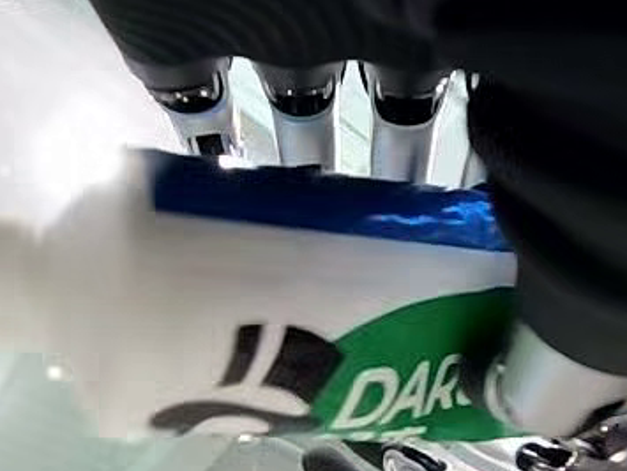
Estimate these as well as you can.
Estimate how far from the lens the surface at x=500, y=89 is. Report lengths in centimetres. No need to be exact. about 6 cm
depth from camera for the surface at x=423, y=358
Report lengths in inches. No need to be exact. about 4 in
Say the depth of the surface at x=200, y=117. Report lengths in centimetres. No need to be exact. about 14 cm
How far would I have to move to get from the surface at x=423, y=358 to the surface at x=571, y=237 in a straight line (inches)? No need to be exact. about 2 in
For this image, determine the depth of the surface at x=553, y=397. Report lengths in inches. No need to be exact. about 3 in
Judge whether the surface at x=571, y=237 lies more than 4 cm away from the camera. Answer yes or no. yes
